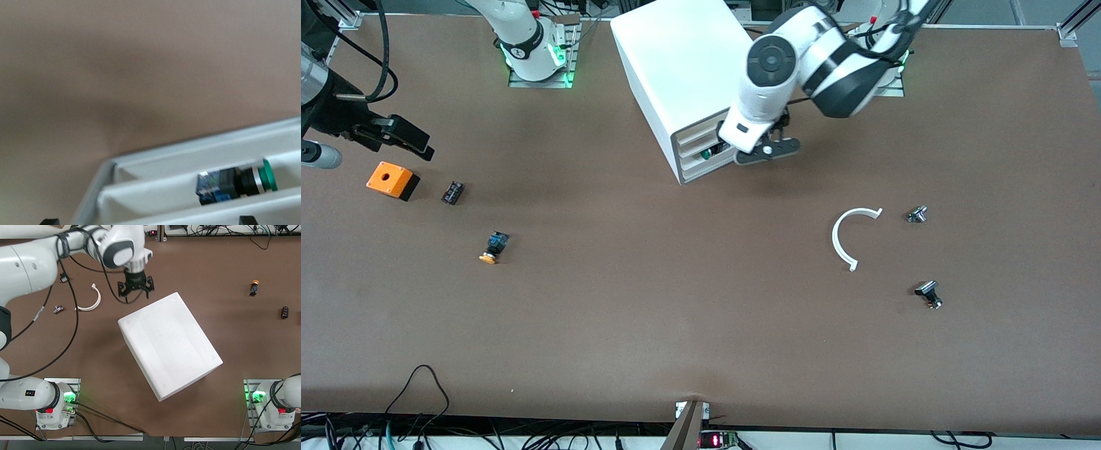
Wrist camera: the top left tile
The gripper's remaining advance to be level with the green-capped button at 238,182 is 13.9 cm.
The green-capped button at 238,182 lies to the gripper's right.
